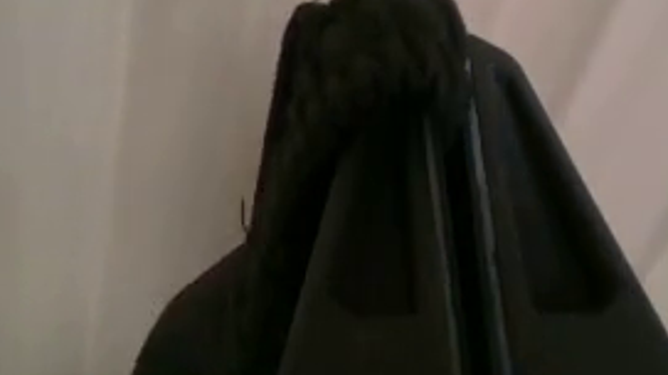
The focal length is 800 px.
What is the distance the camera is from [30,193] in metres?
0.949

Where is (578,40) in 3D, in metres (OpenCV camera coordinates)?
(0.234, -0.141, 0.750)

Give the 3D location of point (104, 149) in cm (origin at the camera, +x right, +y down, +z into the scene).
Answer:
(-25.5, -4.5, 91.4)

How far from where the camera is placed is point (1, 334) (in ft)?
3.680

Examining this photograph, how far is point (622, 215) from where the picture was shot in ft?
2.985

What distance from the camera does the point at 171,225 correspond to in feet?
3.191

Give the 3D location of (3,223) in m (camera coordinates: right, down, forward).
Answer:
(-0.389, 0.039, 0.980)

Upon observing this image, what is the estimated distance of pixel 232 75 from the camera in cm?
80.7

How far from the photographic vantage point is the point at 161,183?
93.4 centimetres

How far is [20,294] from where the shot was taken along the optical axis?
107.0 cm

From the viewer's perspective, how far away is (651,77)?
77.2 centimetres

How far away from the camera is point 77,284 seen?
3.524ft
